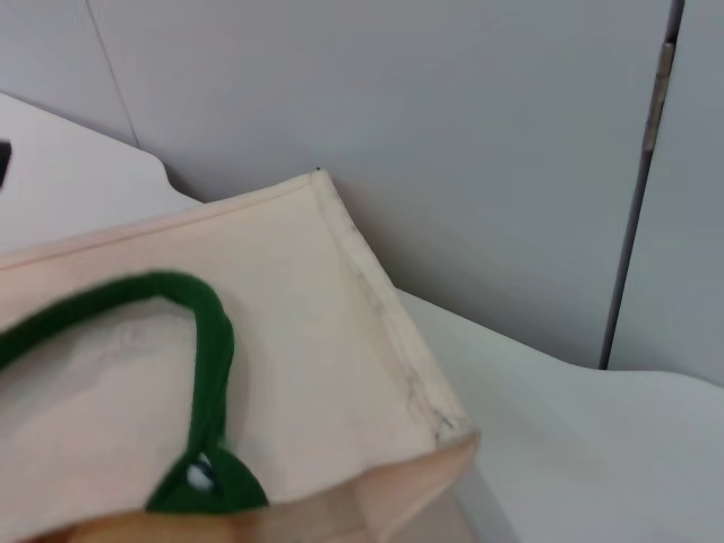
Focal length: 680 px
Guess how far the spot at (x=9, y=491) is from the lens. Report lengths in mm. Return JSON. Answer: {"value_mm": 309}
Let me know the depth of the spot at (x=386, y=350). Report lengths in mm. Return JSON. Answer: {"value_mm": 339}
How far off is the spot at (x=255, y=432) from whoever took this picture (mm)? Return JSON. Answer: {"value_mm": 316}
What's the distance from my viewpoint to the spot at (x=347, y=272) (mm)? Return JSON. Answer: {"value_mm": 384}
